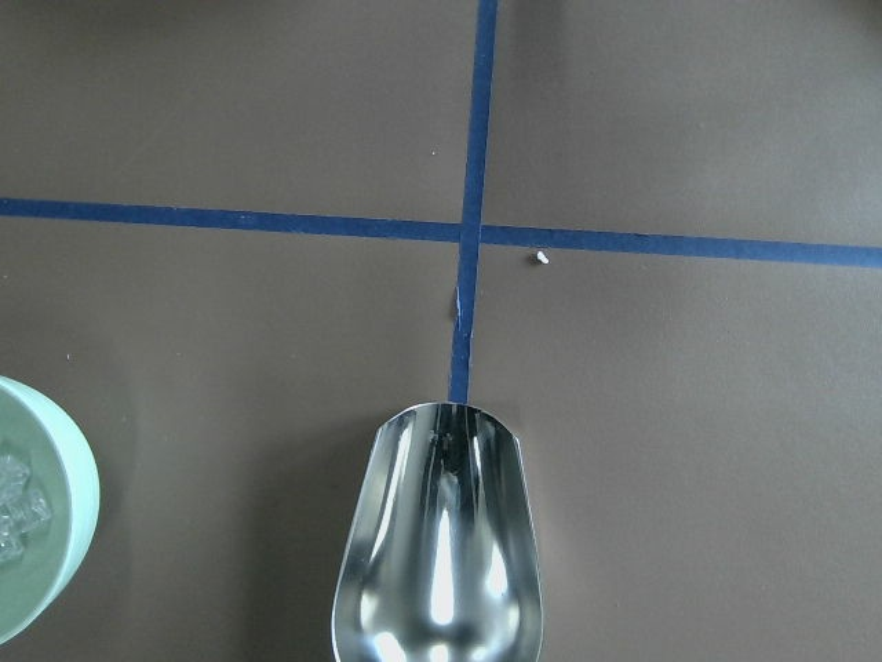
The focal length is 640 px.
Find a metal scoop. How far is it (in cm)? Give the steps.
Position in the image: (405, 589)
Endpoints: (350, 532), (532, 532)
Apparent size = 532 - 350 = 182 px
Real size ≈ 8.9 cm
Distance = focal length × real size / apparent size = 640 × 8.9 / 182 = 31.3 cm
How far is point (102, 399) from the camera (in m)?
0.35
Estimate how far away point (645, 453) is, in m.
0.33
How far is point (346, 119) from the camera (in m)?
0.34
